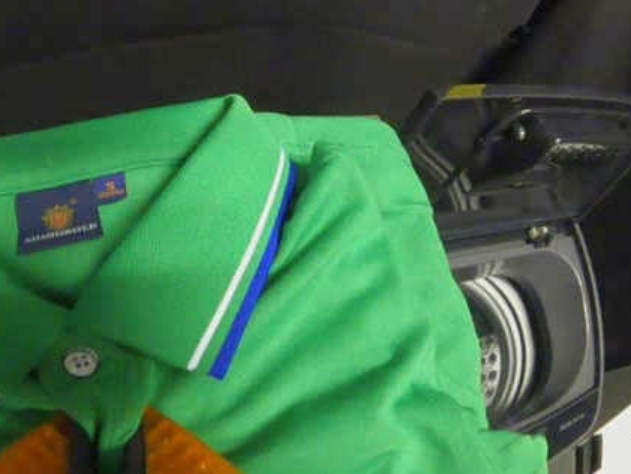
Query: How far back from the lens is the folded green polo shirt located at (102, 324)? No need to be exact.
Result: About 14cm.
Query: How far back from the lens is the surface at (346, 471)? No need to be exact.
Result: About 13cm.
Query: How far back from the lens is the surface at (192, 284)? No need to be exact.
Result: About 15cm.
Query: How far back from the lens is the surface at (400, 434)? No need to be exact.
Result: About 15cm.
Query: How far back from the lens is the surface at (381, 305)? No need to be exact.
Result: About 17cm.
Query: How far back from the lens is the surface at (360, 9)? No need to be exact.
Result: About 73cm.
